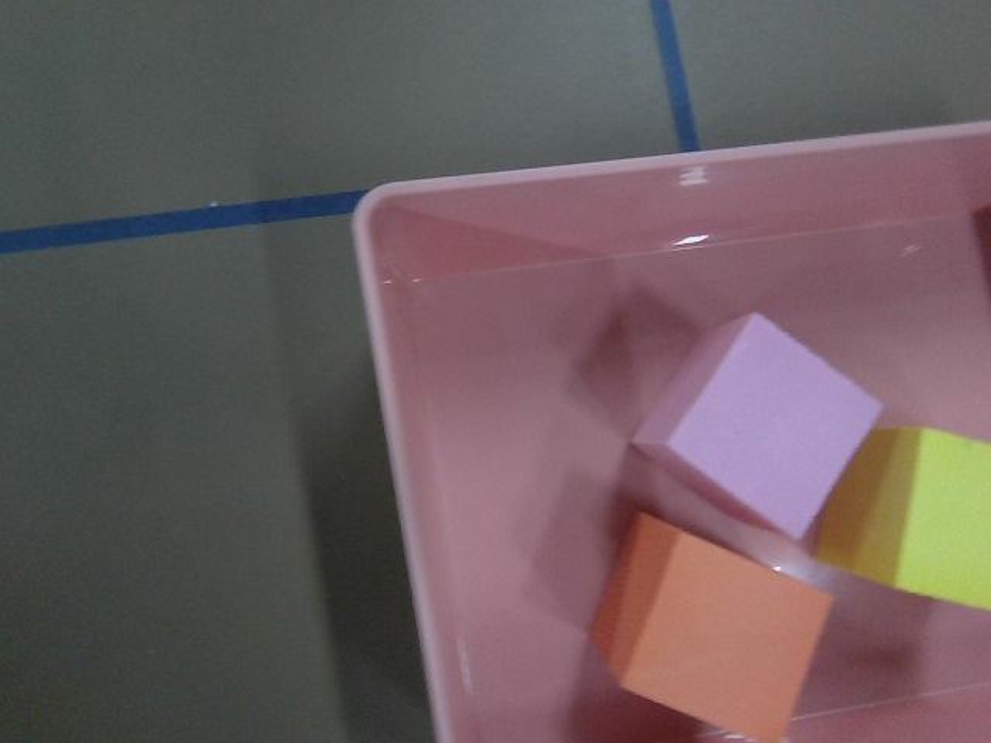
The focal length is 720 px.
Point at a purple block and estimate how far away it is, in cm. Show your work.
Position in the image: (754, 424)
Edges: (679, 370), (838, 476)
Apparent size = √((838 - 679)² + (476 - 370)²) = 191 px
Real size ≈ 7.9 cm
Depth = focal length × real size / apparent size = 720 × 7.9 / 191 = 29.8 cm
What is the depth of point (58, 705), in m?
0.314
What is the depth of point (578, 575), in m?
0.330
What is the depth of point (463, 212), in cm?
26.0
